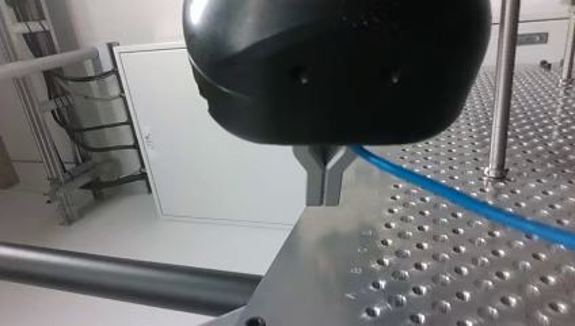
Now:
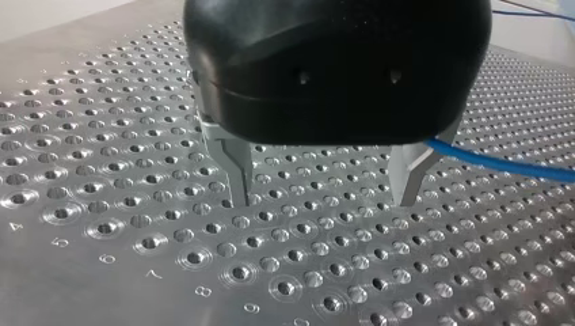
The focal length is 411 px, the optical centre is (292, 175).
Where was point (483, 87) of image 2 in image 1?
out of view
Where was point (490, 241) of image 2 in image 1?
out of view
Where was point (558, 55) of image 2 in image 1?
out of view
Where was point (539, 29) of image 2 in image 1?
out of view
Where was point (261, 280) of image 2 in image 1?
out of view
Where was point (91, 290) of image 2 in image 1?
out of view
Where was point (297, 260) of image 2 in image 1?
out of view
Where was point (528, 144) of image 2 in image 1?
out of view
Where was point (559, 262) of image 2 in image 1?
out of view
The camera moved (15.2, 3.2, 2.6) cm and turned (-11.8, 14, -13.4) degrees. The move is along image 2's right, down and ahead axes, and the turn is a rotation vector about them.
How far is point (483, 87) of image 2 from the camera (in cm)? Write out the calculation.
Same point in image 1: out of view, so can't triangulate
Depth by eye ≈ 47.8 cm
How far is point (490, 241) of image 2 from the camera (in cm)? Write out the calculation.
Same point in image 1: out of view, so can't triangulate
Depth by eye ≈ 23.4 cm
